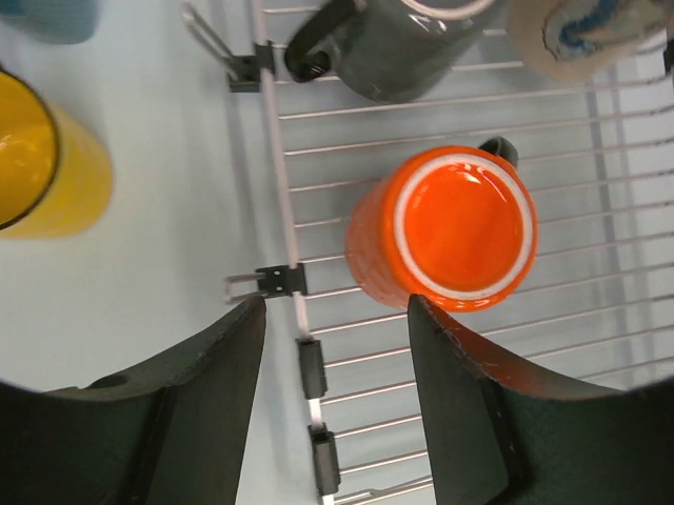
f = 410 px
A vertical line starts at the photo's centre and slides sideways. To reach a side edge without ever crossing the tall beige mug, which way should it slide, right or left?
left

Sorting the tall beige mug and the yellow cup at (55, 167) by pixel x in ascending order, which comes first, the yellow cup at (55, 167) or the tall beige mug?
the yellow cup

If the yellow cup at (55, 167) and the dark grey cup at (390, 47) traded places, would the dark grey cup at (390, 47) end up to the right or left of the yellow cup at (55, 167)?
left

